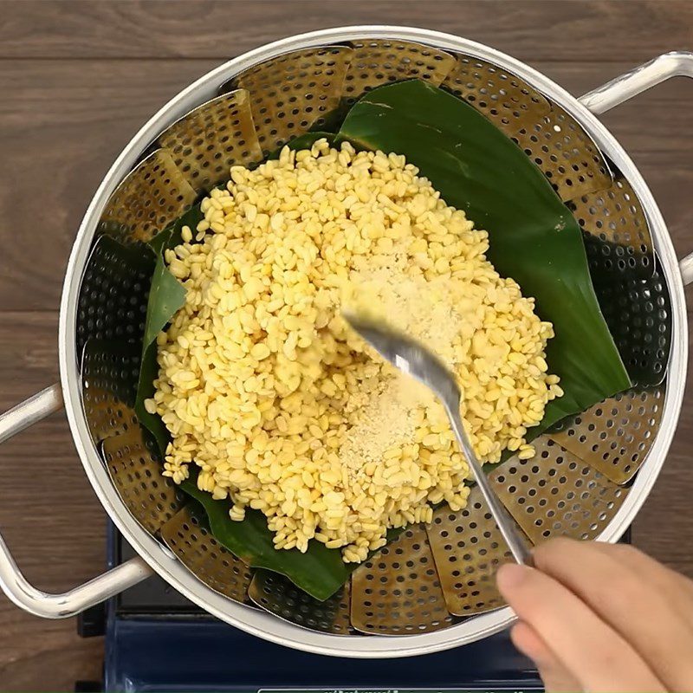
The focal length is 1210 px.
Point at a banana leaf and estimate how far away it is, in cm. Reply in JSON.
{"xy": [514, 254], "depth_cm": 61.0}
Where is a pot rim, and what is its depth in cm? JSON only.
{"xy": [158, 549], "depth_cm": 53.7}
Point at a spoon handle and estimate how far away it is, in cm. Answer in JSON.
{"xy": [488, 490], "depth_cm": 50.5}
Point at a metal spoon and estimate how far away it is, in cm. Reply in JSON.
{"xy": [450, 401], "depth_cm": 53.1}
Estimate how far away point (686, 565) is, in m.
0.677
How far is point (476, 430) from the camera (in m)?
0.584
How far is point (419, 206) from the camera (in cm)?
58.6
